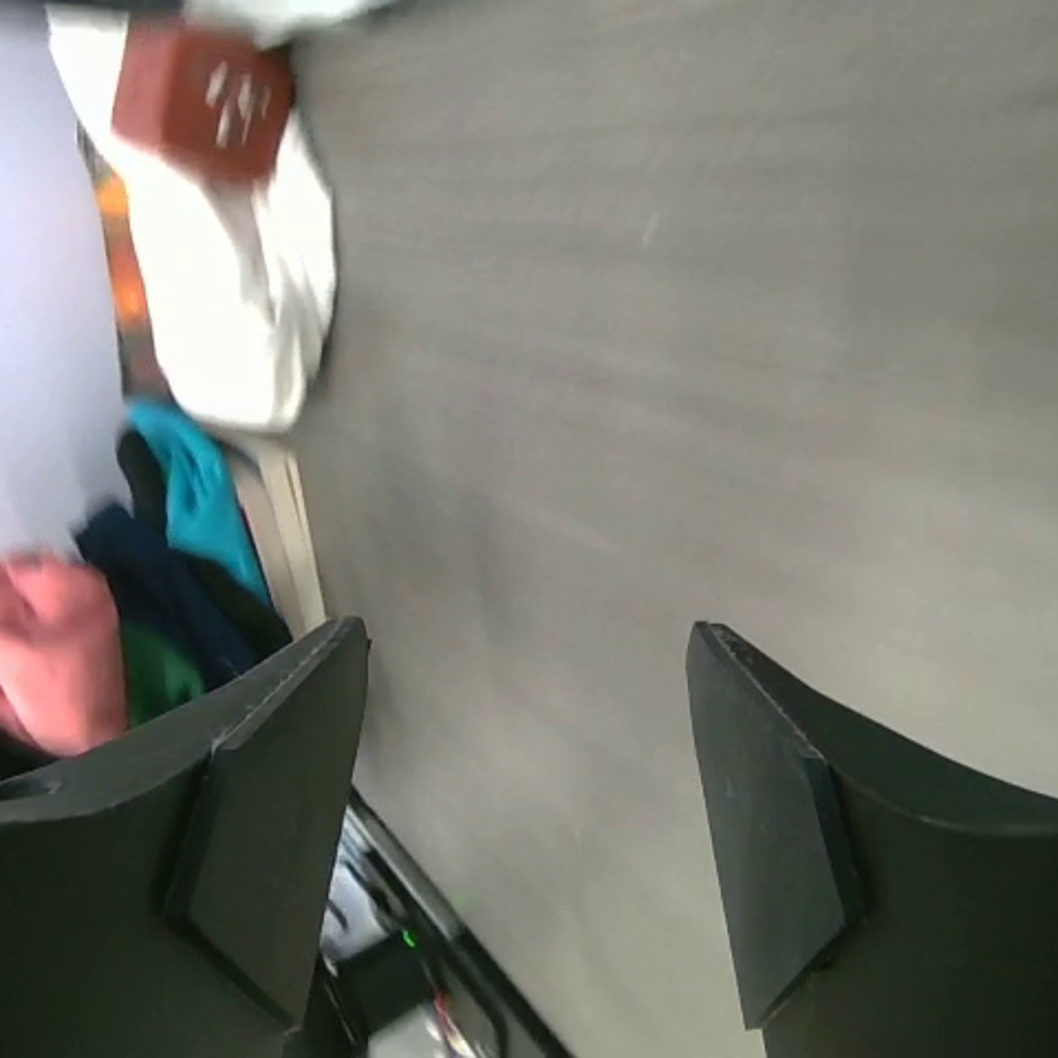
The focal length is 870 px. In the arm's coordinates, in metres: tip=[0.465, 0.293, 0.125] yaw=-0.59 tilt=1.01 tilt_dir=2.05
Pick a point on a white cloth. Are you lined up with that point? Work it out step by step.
White cloth: at (234, 258)
Where the gripper would land if it went straight down: (882, 496)
Offset right in the image ~ -0.331 m
Offset up in the image ~ 0.016 m
Image right, in the arm's axes = (cos(yaw), sin(yaw)) = (cos(-0.59), sin(-0.59)) = (0.831, -0.556)
Image up, in the arm's axes = (-sin(yaw), cos(yaw)) = (0.556, 0.831)
Move = offset right * image right + offset up * image up = -0.331 * (0.831, -0.556) + 0.016 * (0.556, 0.831) = (-0.266, 0.197) m
Target = tip + move = (0.465, 0.293) + (-0.266, 0.197) = (0.199, 0.490) m
Length of the move = sqrt((-0.266)**2 + 0.197**2) = 0.331 m
Lined up (within 0.02 m)? 0.331 >= 0.02, so no
